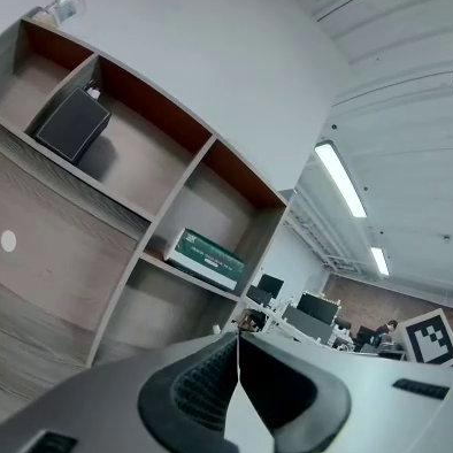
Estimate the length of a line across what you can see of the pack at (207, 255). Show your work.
Real span ≈ 7.9 cm
Opposite edges: (196, 277), (214, 242)
Span in pixels = √((214 - 196)² + (277 - 242)²) = 39 px
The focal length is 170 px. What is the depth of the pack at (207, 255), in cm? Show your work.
Depth = focal length · real span / span in pixels = 170 · 7.9 / 39 = 34.4 cm
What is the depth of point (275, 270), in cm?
407.5
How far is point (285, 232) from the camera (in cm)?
407.8
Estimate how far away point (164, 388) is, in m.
0.050
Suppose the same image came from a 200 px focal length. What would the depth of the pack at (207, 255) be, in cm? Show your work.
Depth = focal length · real span / span in pixels = 200 · 7.9 / 39 = 40.5 cm
